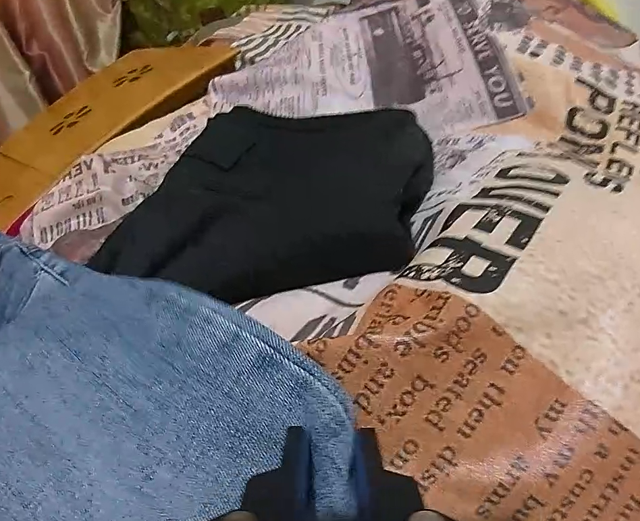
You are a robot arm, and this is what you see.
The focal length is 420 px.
Find the distance between the printed bedspread at <608, 299> and the spot at <51, 395>. (Unit: metres)
=> 0.212 meters
Is the separation between the jeans at <68, 400> and the camera under 0.3 meters? Return a boolean.
=> True
Along the viewing direction, how far away is the folded black garment at <284, 197>, in metres?
=> 0.262 meters
How far off is the spot at <210, 210> from whoever took this picture, in metres?
=> 0.284 meters
